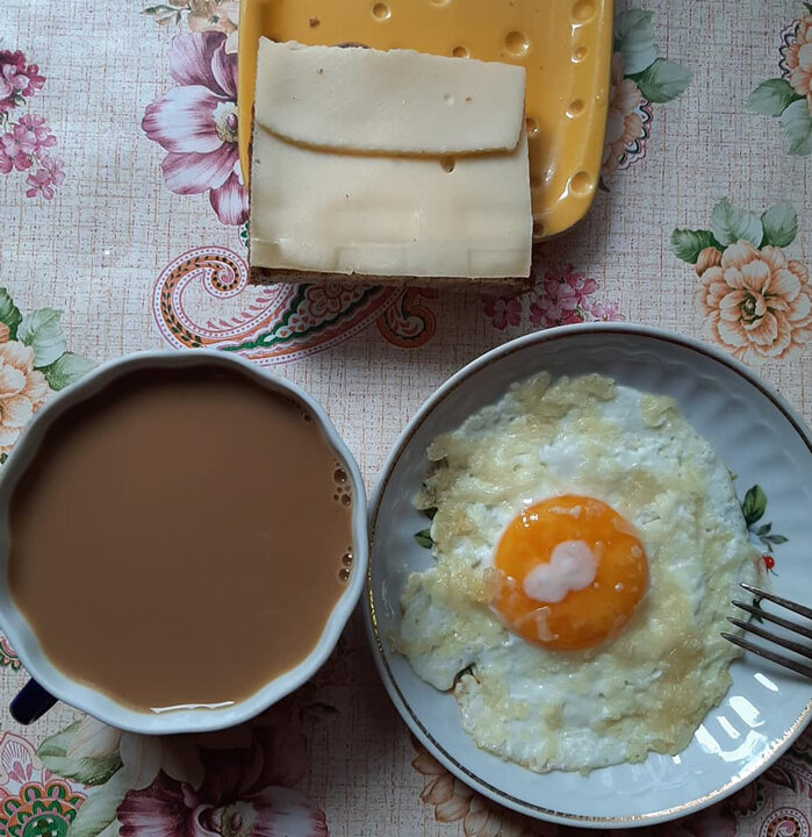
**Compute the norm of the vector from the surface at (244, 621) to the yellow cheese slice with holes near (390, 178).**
Around 14 centimetres.

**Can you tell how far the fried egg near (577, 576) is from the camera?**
It's about 40 centimetres away.

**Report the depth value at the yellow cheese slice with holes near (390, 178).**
Approximately 41 centimetres.

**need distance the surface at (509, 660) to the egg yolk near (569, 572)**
It's about 3 centimetres.

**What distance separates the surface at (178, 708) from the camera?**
Looks like 38 centimetres.

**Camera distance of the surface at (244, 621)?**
Roughly 38 centimetres.

